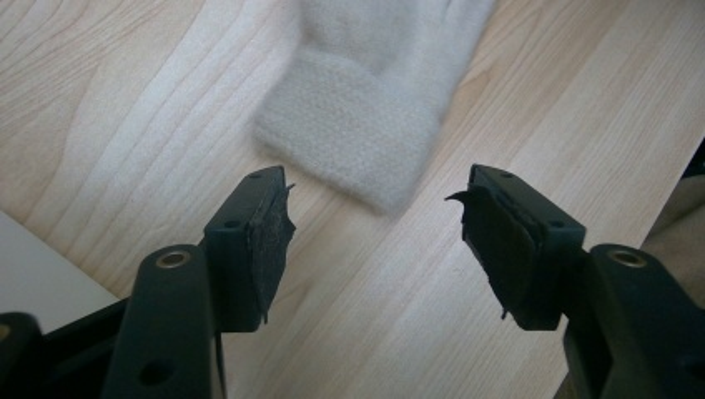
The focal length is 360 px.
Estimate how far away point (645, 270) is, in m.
0.07
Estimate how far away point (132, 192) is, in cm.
15.4
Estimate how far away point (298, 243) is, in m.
0.16
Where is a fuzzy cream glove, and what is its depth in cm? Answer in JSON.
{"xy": [351, 113], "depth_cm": 15.6}
